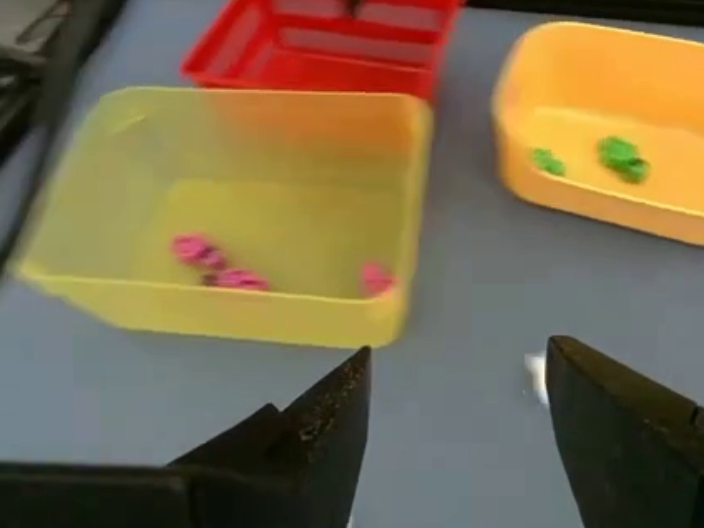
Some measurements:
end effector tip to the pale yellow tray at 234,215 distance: 25 cm
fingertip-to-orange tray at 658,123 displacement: right 15 cm, up 3 cm, forward 25 cm
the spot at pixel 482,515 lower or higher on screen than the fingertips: lower
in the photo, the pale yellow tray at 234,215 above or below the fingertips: above
